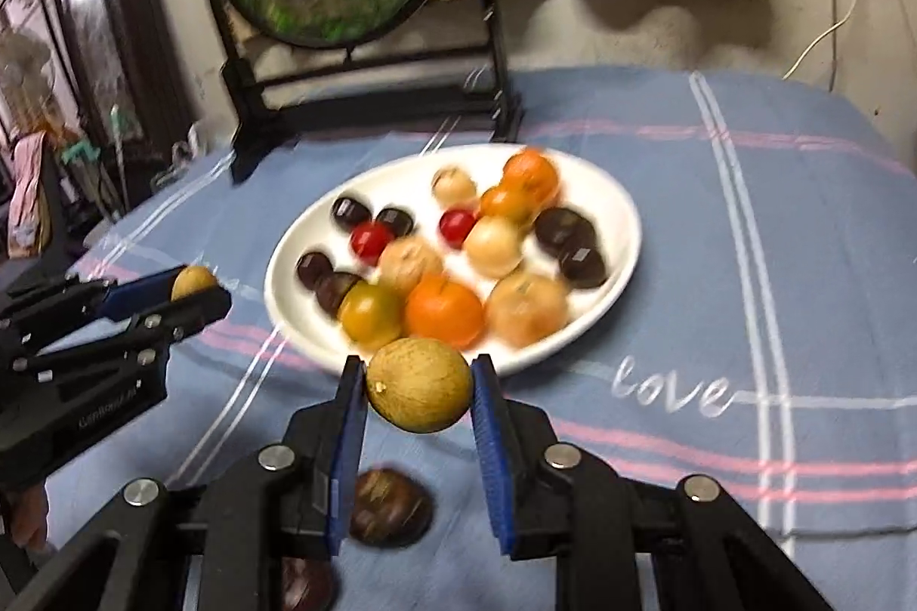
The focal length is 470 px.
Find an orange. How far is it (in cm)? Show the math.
Position in the image: (442, 308)
Endpoints: (407, 298), (484, 321)
Apparent span = √((484 − 407)² + (321 − 298)²) = 80 px
Physical span ≈ 4.4 cm
Depth = focal length × physical span ÷ apparent span = 470 × 4.4 ÷ 80 = 25.9 cm
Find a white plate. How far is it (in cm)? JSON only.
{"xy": [399, 182], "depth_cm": 40.7}
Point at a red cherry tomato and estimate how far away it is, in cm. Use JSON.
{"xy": [458, 220], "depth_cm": 32.3}
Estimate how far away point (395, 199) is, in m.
0.400
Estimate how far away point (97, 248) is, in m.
0.478
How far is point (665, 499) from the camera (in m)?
0.064
